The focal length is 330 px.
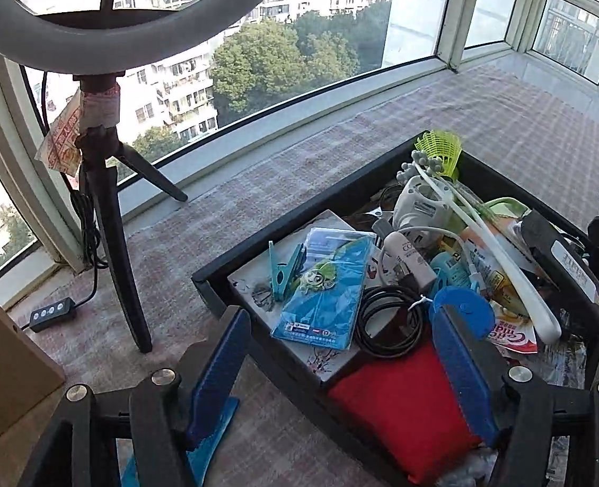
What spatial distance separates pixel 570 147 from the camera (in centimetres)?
49.2

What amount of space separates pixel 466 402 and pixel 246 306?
8.13 inches

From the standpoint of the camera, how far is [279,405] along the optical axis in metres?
0.237

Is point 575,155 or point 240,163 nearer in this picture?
point 240,163

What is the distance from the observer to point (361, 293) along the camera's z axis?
241 millimetres

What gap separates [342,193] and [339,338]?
0.522 feet

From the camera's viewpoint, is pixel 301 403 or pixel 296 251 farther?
pixel 296 251

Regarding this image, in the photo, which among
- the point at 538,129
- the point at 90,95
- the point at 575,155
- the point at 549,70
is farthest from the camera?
the point at 549,70

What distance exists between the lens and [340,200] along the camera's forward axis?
32.7 centimetres

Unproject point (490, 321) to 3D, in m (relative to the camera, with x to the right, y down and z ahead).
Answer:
(0.131, 0.057, 0.195)

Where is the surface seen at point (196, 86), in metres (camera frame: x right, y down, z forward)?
(-0.136, -0.194, 0.365)

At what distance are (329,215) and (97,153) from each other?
215 millimetres

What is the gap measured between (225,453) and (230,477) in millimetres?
21

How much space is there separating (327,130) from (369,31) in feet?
0.769

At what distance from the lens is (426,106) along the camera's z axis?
0.542 metres

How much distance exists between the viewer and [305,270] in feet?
0.857

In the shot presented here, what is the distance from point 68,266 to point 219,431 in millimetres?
256

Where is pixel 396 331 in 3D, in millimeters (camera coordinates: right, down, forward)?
(72, 68, 233)

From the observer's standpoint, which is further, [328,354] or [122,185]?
[122,185]

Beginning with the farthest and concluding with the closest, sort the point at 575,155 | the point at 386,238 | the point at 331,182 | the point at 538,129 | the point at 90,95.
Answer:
1. the point at 538,129
2. the point at 575,155
3. the point at 331,182
4. the point at 386,238
5. the point at 90,95

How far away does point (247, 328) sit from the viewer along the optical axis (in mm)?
110

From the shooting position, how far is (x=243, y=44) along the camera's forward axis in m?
0.369

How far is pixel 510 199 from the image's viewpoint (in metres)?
0.316
